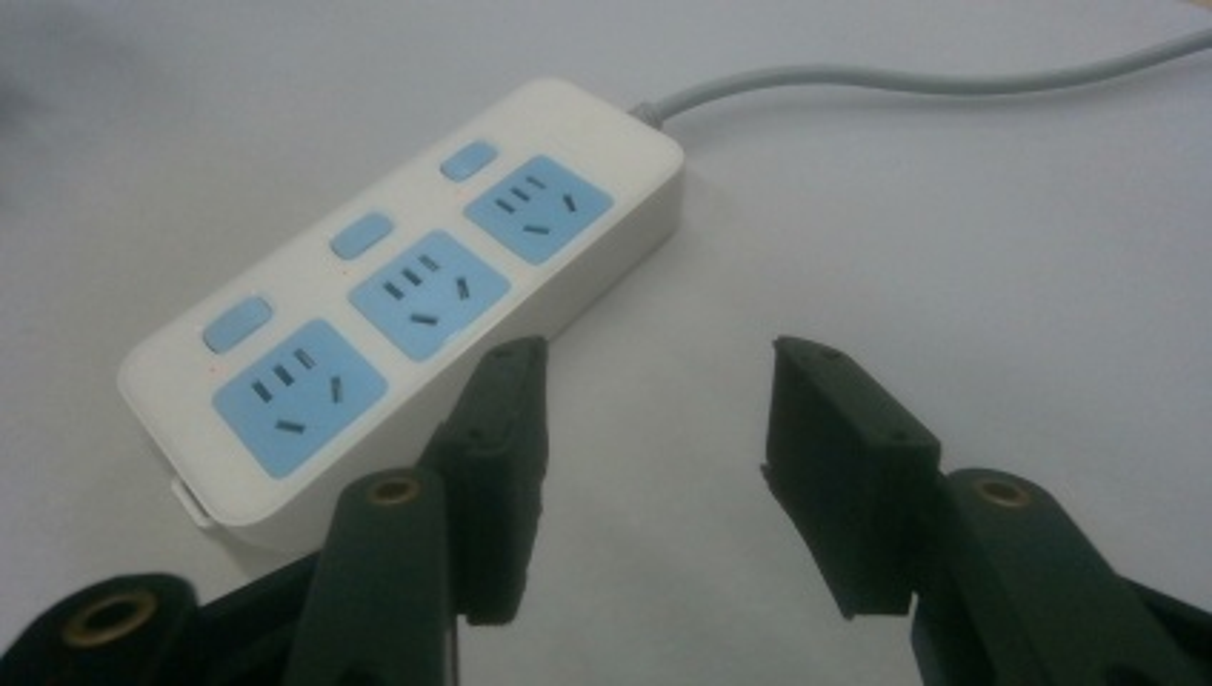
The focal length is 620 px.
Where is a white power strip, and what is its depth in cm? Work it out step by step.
Position in the image: (292, 390)
Edge pixels: (174, 480), (669, 140)
Size in the image = √((669 − 174)² + (480 − 140)²) = 601 px
Real size ≈ 16.7 cm
Distance = focal length × real size / size in the image = 620 × 16.7 / 601 = 17.2 cm
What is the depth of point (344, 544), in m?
0.06
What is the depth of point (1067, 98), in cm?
24.7
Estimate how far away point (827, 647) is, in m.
0.15
